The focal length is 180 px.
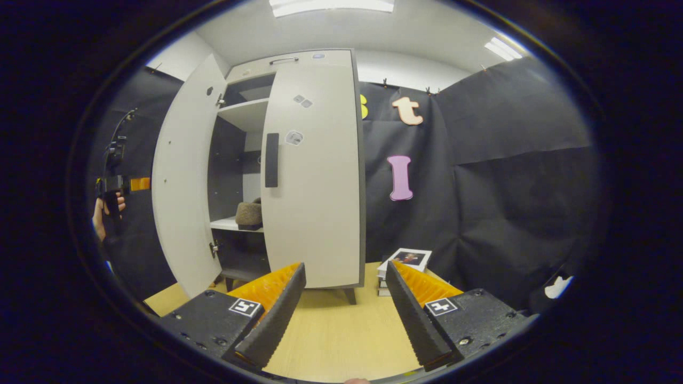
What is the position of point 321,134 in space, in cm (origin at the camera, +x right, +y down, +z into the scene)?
(-5.5, -18.2, 41.3)

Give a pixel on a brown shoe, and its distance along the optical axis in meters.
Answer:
(248, 213), 0.393 meters

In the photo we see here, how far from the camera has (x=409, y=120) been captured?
990mm

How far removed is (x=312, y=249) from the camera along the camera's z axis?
419mm

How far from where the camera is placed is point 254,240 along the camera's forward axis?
0.67 m

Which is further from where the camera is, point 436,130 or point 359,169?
point 436,130

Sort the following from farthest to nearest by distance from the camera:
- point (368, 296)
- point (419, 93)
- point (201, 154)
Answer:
point (419, 93) > point (368, 296) > point (201, 154)

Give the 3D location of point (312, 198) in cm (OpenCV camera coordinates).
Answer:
(-7.5, 0.6, 41.7)

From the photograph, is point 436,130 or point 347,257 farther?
point 436,130

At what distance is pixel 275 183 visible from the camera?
1.274ft

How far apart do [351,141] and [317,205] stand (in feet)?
0.68

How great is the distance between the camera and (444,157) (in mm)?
959

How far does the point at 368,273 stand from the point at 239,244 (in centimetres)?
60.8

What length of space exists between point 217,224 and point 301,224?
11.61 inches

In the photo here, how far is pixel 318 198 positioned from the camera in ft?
1.38

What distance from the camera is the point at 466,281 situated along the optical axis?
2.586 ft

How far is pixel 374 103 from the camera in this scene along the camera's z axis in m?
1.01

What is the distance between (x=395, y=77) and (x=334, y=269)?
153.7 cm
